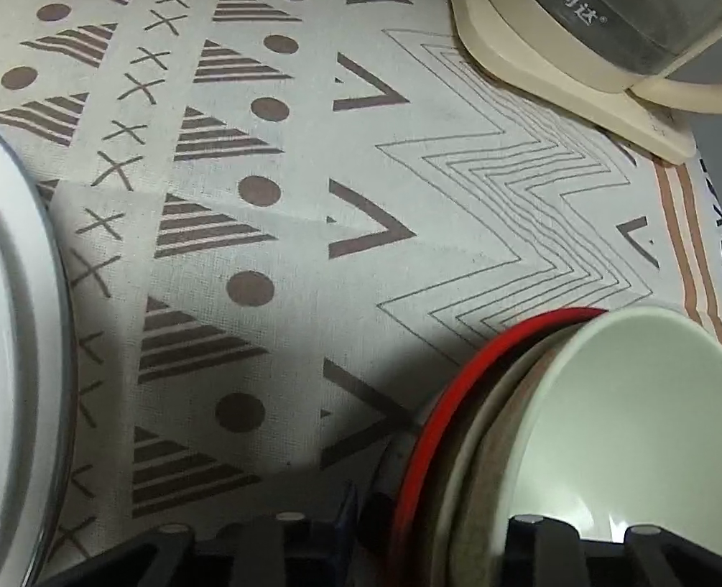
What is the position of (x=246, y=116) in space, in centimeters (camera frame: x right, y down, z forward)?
(-5.1, -7.8, 22.3)

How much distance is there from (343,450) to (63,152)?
0.528ft

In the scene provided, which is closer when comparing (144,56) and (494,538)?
(494,538)

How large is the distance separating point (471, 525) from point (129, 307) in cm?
13.6

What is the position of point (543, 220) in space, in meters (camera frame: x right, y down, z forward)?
(0.096, -0.041, 0.273)

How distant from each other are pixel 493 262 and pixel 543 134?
4.11 inches

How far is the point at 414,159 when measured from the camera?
9.86 inches

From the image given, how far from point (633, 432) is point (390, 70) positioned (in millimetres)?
211

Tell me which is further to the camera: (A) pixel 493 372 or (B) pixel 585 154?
(B) pixel 585 154

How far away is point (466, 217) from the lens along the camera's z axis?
251mm

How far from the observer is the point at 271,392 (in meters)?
0.187

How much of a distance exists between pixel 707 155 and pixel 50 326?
2.682 ft

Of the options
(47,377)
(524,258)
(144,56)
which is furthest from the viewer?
(524,258)

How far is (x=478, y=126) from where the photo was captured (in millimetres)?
282

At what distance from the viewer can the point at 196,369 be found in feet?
0.589

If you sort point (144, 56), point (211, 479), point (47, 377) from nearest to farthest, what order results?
point (47, 377), point (211, 479), point (144, 56)

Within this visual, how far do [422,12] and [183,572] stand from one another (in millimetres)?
314

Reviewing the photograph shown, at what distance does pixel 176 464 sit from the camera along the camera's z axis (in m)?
0.166

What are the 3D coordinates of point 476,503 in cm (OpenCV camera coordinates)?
(2.3, 4.3, 10.1)

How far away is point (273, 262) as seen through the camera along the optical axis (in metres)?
0.204

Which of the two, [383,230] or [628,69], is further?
[628,69]

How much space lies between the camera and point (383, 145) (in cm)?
24.6

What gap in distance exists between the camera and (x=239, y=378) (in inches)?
7.25
